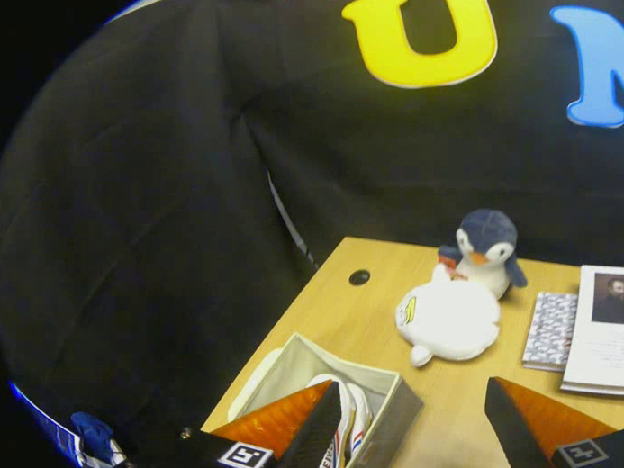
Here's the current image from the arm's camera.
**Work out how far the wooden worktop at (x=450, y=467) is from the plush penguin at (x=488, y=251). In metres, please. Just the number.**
0.405

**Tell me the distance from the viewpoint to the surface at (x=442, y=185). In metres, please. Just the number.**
0.650

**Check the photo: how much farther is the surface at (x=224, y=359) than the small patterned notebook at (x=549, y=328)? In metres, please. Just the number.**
0.702

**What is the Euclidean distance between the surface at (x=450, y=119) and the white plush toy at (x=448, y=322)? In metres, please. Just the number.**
0.470

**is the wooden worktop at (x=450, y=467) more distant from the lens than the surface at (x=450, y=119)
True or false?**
False.

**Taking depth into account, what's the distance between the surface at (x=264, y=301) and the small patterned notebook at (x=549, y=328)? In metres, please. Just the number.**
1.042

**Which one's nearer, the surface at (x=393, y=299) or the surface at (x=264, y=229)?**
surface at (x=393, y=299)

